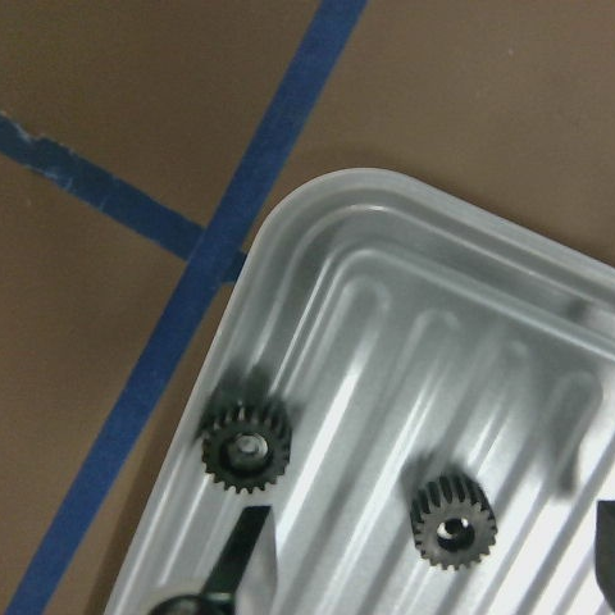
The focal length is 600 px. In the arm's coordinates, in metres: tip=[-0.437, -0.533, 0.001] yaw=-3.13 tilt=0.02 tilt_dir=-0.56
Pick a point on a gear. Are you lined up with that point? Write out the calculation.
Gear: pixel (452, 515)
Spot straight below the gripper: (432, 522)
Offset right in the image ≈ 0.004 m
Offset up in the image ≈ 0.007 m
Image right, in the arm's axes = (cos(yaw), sin(yaw)) = (cos(-3.13), sin(-3.13)) = (-1.000, -0.012)
Image up, in the arm's axes = (-sin(yaw), cos(yaw)) = (0.012, -1.000)
Move = offset right × image right + offset up × image up = 0.004 × (-1.000, -0.012) + 0.007 × (0.012, -1.000) = (-0.004, -0.007) m
New position = tip + move = (-0.437, -0.533) + (-0.004, -0.007) = (-0.441, -0.540) m
Length of the move = √((-0.004)² + (-0.007)²) = 0.008 m
Lined up (within 0.02 m)? 0.008 < 0.02, so yes
